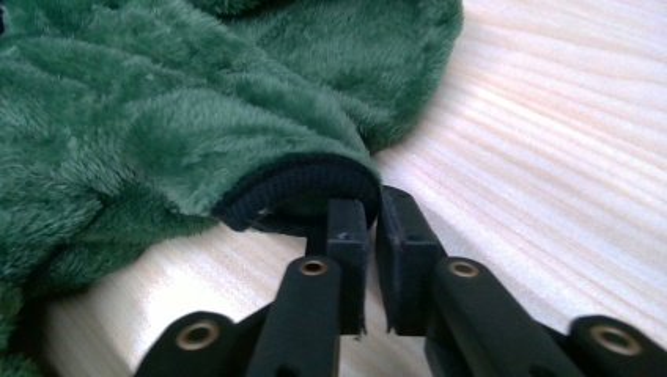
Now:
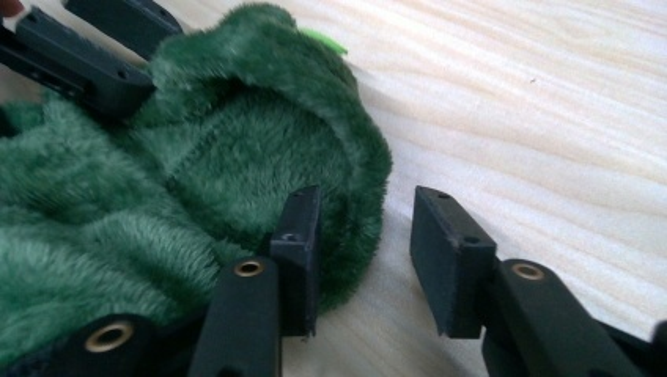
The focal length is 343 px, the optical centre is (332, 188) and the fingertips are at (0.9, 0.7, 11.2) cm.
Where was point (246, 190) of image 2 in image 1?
[316, 57]
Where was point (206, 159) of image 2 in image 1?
[281, 38]
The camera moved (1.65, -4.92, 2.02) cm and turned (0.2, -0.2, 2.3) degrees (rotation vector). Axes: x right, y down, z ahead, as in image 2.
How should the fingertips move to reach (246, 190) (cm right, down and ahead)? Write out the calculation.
Same point in image 1: (316, 57)
Lens distortion: small
Without the rotation = (316, 57) rotated by (-0.2, 0.2, -2.3) degrees = (312, 59)
Parallax in y = 59 − 190 = -131 px
Pixels from centre = 59 − 188 = -129 px
Depth = (focal length × move down − pixels from centre × move ahead) / parallax = (343 × (-4.92) − (-129) × 2.02) / (-131) = (-1687.56 − (-260.58)) / (-131) = -1426.98 / (-131) = 10.9 cm
Right of the camera = (x − centre x) × depth / focal length = (246 − 332) × 10.9 / 343 = -2.7 cm
Down from the camera = (y − centre y) × depth / focal length = (190 − 188) × 10.9 / 343 = 0.1 cm
From the fingertips = (right, down, depth) − fingertips = (-2.7, 0.1, 10.9) − (0.9, 0.7, 11.2) = (-3.6, -0.6, -0.3) cm
Between the fingers? maybe
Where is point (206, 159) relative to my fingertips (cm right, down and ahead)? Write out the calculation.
Same point in image 1: (281, 38)
Lens distortion: small
Without the rotation = (281, 38) rotated by (-0.2, 0.2, -2.3) degrees = (276, 42)
Parallax in y = 42 − 159 = -117 px
Pixels from centre = 42 − 188 = -146 px
Depth = (focal length × move down − pixels from centre × move ahead) / parallax = (343 × (-4.92) − (-146) × 2.02) / (-117) = (-1687.56 − (-294.92)) / (-117) = -1392.64 / (-117) = 11.9 cm
Right of the camera = (x − centre x) × depth / focal length = (206 − 332) × 11.9 / 343 = -4.4 cm
Down from the camera = (y − centre y) × depth / focal length = (159 − 188) × 11.9 / 343 = -1.0 cm
From the fingertips = (right, down, depth) − fingertips = (-4.4, -1.0, 11.9) − (0.9, 0.7, 11.2) = (-5.3, -1.7, 0.7) cm
Between the fingers? no
